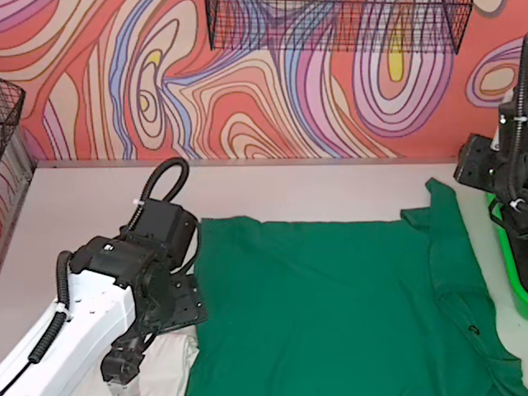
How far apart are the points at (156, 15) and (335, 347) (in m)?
0.636
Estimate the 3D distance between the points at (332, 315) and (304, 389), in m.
0.137
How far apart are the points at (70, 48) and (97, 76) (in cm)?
6.9
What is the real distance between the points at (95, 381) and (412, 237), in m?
0.600
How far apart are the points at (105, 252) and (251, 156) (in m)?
0.721
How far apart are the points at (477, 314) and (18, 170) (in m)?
0.944
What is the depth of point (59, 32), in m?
1.055
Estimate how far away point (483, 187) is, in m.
0.803
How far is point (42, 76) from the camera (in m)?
1.117
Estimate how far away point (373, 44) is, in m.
1.100
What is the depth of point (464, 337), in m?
0.971
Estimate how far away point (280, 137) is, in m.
1.250
